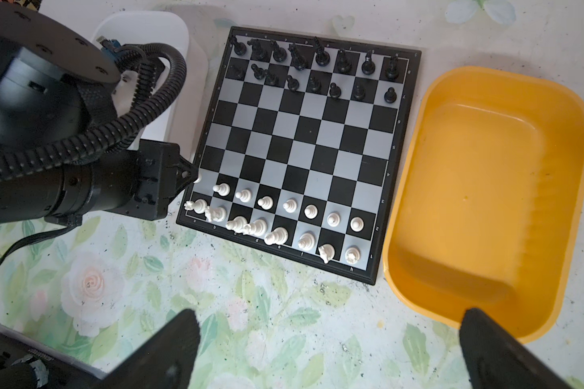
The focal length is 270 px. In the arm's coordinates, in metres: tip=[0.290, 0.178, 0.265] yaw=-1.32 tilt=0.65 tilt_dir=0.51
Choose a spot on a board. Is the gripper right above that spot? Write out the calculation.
Board: pixel (311, 148)
Spot straight below the gripper: (365, 246)
Error right in the image ≈ -0.068 m
Error up in the image ≈ 0.118 m
Image right, in the arm's axes = (cos(yaw), sin(yaw)) = (cos(-1.32), sin(-1.32)) = (0.248, -0.969)
Image up, in the arm's axes = (-sin(yaw), cos(yaw)) = (0.969, 0.248)
Move = error right * image right + error up * image up = -0.068 * (0.248, -0.969) + 0.118 * (0.969, 0.248) = (0.097, 0.095) m
Target = tip + move = (0.290, 0.178) + (0.097, 0.095) = (0.387, 0.273) m
Distance to move = sqrt(0.097^2 + 0.095^2) = 0.136 m
Lined up (within 0.02 m)? 0.136 >= 0.02, so no
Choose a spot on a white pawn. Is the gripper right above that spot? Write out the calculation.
White pawn: pixel (221, 188)
Spot straight below the gripper: (365, 246)
Error right in the image ≈ -0.187 m
Error up in the image ≈ 0.069 m
Image right, in the arm's axes = (cos(yaw), sin(yaw)) = (cos(-1.32), sin(-1.32)) = (0.248, -0.969)
Image up, in the arm's axes = (-sin(yaw), cos(yaw)) = (0.969, 0.248)
Move = error right * image right + error up * image up = -0.187 * (0.248, -0.969) + 0.069 * (0.969, 0.248) = (0.020, 0.198) m
Target = tip + move = (0.290, 0.178) + (0.020, 0.198) = (0.310, 0.376) m
Distance to move = sqrt(0.020^2 + 0.198^2) = 0.199 m
Lined up (within 0.02 m)? 0.199 >= 0.02, so no
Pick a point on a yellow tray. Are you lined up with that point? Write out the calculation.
Yellow tray: pixel (483, 228)
Spot straight below the gripper: (365, 246)
Error right in the image ≈ 0.138 m
Error up in the image ≈ 0.019 m
Image right, in the arm's axes = (cos(yaw), sin(yaw)) = (cos(-1.32), sin(-1.32)) = (0.248, -0.969)
Image up, in the arm's axes = (-sin(yaw), cos(yaw)) = (0.969, 0.248)
Move = error right * image right + error up * image up = 0.138 * (0.248, -0.969) + 0.019 * (0.969, 0.248) = (0.053, -0.129) m
Target = tip + move = (0.290, 0.178) + (0.053, -0.129) = (0.343, 0.049) m
Distance to move = sqrt(0.053^2 + (-0.129)^2) = 0.139 m
Lined up (within 0.02 m)? 0.139 >= 0.02, so no
